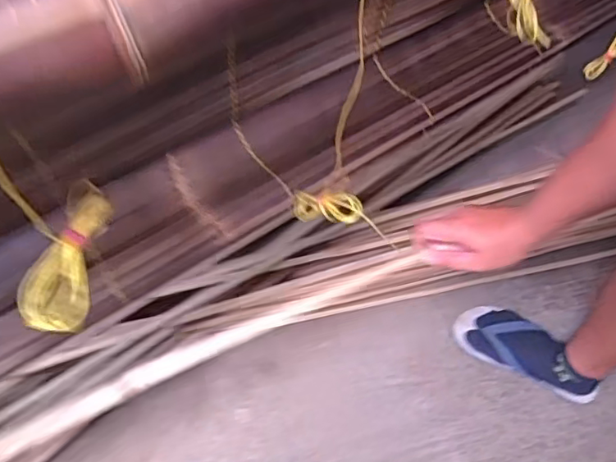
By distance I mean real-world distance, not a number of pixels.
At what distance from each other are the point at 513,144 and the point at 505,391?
1.839 feet

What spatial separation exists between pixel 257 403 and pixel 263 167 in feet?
1.886

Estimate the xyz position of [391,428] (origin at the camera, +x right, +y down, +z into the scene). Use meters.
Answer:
(0.150, 0.351, 1.030)

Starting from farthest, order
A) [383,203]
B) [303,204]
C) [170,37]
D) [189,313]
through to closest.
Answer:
[383,203], [189,313], [303,204], [170,37]

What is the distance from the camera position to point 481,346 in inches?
43.01

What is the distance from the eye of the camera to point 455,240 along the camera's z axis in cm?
65.3

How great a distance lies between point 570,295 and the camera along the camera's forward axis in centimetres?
115.5

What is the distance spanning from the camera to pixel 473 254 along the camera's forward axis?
0.650 m

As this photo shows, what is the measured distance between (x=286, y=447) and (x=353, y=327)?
0.807 ft

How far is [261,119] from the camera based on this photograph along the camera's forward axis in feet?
2.024

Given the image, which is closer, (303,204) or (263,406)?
(303,204)

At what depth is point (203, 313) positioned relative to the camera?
3.223ft

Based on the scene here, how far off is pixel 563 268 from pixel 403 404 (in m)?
0.444

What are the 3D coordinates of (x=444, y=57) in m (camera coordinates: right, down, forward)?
(0.173, -0.218, 0.707)

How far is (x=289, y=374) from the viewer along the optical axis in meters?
1.065

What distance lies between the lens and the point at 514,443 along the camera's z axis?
3.394 ft

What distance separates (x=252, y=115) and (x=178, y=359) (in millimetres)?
270

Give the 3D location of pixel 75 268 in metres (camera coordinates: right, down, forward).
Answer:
(-0.140, 0.022, 0.350)

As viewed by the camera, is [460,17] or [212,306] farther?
[212,306]

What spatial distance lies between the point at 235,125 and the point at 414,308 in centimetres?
65.4

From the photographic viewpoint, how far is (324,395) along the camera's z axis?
1.054 m

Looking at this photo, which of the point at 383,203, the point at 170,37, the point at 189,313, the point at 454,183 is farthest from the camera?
the point at 454,183

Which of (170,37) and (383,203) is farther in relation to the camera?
(383,203)
